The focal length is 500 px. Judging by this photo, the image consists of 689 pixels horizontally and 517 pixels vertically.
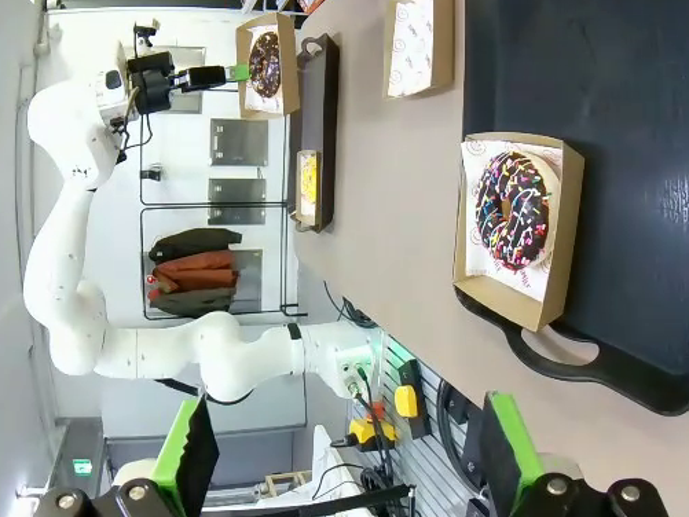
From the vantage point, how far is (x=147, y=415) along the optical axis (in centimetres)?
419.8

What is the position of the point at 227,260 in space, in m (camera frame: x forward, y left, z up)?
(4.128, 0.983, -0.016)

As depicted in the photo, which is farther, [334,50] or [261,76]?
[334,50]

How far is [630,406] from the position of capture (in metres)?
0.31

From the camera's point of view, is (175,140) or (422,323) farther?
(175,140)

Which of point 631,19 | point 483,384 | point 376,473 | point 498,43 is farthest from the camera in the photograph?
point 376,473

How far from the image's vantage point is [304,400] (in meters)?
4.76

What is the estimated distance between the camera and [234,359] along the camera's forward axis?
1013 millimetres

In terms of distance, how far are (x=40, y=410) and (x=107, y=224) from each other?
1.71 meters

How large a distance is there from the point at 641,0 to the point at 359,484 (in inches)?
44.98

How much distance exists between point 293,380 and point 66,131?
14.139 feet

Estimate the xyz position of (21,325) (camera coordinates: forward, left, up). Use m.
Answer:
(3.333, 2.538, -0.514)

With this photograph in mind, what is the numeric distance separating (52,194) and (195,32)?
188.1 centimetres

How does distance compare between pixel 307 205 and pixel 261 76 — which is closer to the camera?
pixel 261 76

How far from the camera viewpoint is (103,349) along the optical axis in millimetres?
851

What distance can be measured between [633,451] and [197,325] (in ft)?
3.00

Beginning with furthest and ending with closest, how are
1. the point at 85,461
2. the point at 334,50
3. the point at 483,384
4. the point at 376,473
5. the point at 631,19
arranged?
the point at 85,461 → the point at 376,473 → the point at 334,50 → the point at 483,384 → the point at 631,19

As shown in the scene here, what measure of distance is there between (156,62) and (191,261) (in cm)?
346.8

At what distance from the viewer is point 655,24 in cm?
26.5

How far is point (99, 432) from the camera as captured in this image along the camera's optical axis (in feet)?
13.10

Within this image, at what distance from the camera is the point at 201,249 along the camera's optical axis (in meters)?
4.05

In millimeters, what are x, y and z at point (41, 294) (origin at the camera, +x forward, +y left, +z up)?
(686, 476, -55)

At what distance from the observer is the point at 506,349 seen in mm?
456
